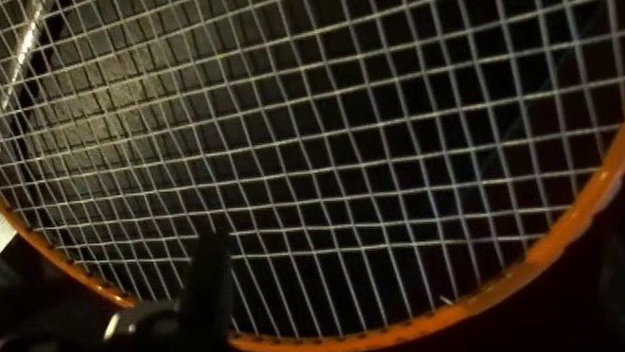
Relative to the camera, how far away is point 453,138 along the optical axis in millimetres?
191

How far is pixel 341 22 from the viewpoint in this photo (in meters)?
0.193

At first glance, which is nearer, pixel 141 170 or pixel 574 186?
pixel 574 186

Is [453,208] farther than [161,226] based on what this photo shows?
No

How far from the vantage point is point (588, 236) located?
18.7cm

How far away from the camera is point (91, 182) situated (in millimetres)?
270

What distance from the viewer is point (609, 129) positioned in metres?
0.171

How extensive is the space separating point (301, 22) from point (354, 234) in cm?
6.8

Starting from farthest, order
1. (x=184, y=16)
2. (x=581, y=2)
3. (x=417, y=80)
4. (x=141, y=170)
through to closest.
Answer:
(x=141, y=170) → (x=184, y=16) → (x=417, y=80) → (x=581, y=2)

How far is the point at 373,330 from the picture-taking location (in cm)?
22.3

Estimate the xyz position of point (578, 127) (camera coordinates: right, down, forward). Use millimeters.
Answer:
(66, -12, 174)

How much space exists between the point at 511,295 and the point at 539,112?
5.9 centimetres

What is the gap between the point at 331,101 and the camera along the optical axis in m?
0.205

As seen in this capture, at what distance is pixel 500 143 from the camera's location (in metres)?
0.184

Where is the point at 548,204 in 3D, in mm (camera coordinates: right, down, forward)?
(62, 8, 185)

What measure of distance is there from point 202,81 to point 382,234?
7.6 cm

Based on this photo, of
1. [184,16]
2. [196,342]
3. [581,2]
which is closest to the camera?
[196,342]

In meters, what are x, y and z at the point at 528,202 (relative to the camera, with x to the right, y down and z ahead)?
(0.057, 0.007, 0.187)

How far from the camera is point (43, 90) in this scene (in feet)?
0.858

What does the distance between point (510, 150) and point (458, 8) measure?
1.56 inches

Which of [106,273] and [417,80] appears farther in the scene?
[106,273]
